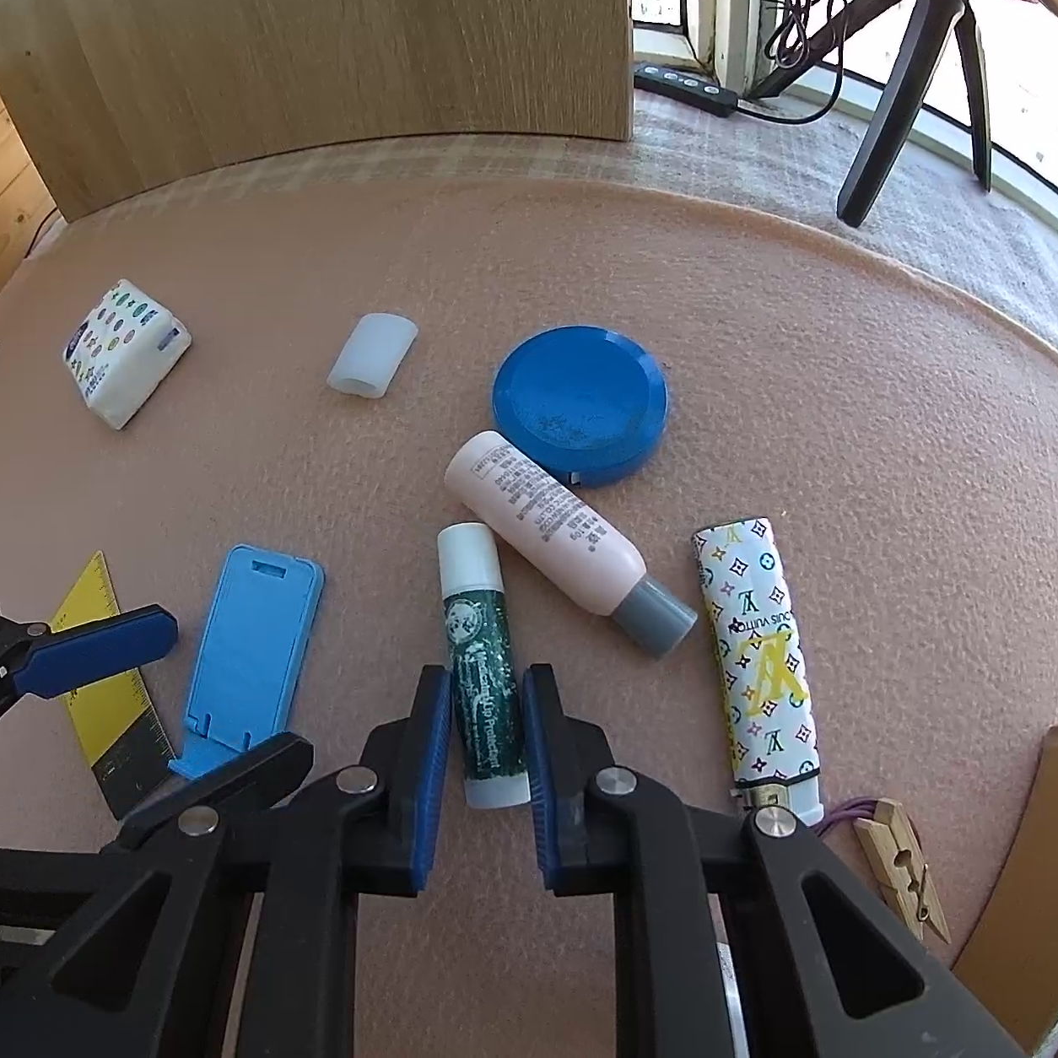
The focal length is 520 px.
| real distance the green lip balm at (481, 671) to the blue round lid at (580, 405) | 8 cm |
